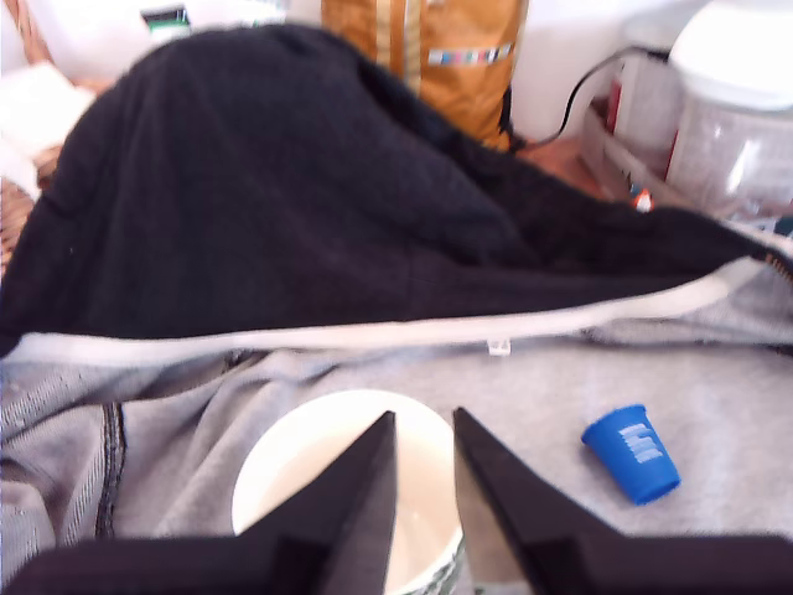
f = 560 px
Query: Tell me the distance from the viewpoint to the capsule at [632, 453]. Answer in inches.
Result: around 9.8 in
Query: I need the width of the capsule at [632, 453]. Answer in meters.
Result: around 0.027 m
